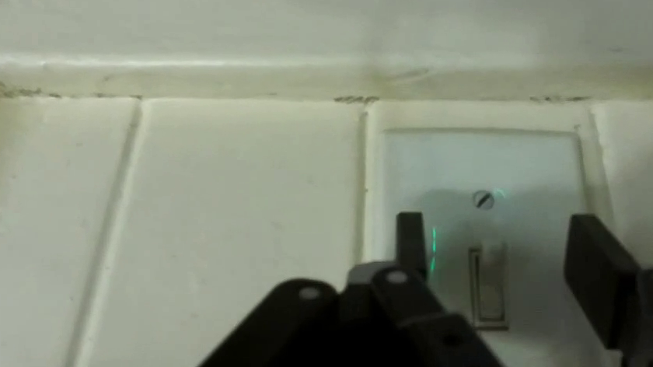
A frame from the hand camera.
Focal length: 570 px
The distance between the lens and the cream panelled wall seen at [246, 219] is 193 mm.
Measured from the camera, the spot at [479, 316] is 167 mm away.
Looking through the camera, the off-white plate seen at [533, 172] is about 189 mm away.
From where the picture was taken, the spot at [504, 285] is about 171 mm away.
The toggle seen at [493, 289] lies at roughly 171 mm from the camera.
The range from the camera to the spot at [40, 82] is 218 mm.
The spot at [529, 8] is at a depth of 204 mm.
The Euclidean distance from the spot at [479, 316] to the off-white plate seen at [533, 172] measures 55 mm.
